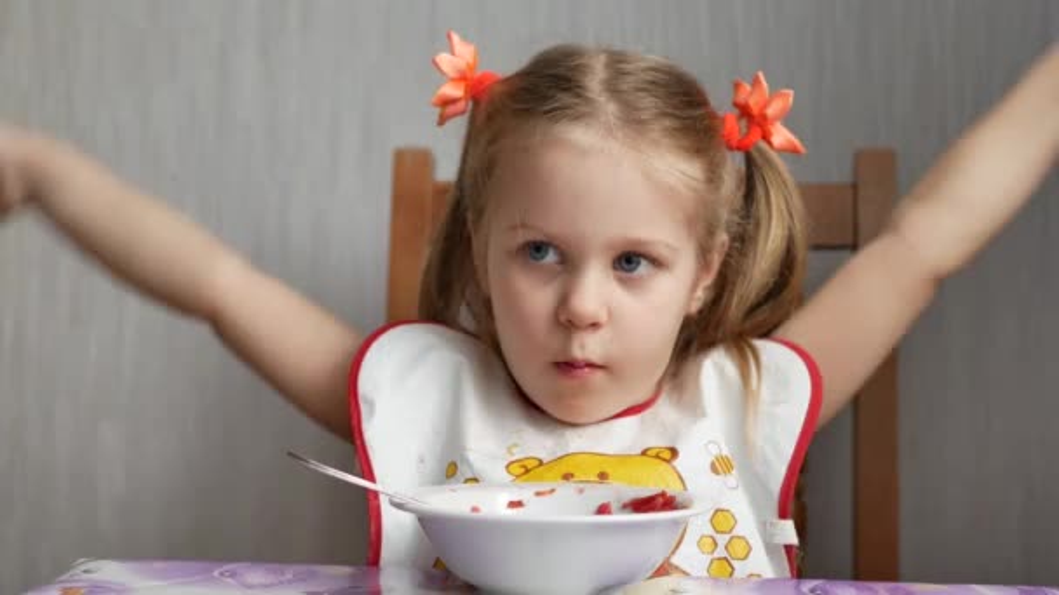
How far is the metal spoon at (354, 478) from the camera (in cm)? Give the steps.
Opposite edges: (287, 455), (423, 506)
True size across the line of sight ≈ 7.8 cm
Size in pixels = √((423 − 287)² + (506 − 455)²) = 145 px
Focal length ≈ 1030 px
Depth = focal length × true size ÷ size in pixels = 1030 × 7.8 ÷ 145 = 55.4 cm
